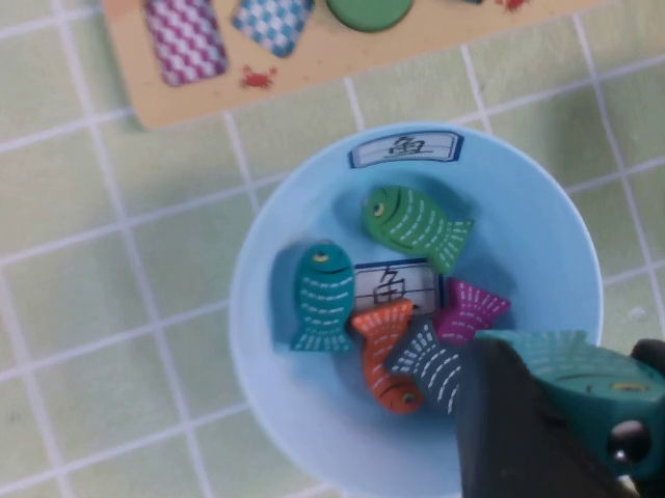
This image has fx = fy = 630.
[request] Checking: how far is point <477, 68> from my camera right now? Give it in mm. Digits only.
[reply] 239
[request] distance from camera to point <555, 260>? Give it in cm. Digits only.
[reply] 21
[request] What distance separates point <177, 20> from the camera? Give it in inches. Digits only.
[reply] 9
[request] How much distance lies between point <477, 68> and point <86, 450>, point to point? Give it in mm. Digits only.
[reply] 198
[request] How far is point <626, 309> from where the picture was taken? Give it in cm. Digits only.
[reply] 24
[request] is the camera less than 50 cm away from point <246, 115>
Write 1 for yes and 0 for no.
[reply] 1
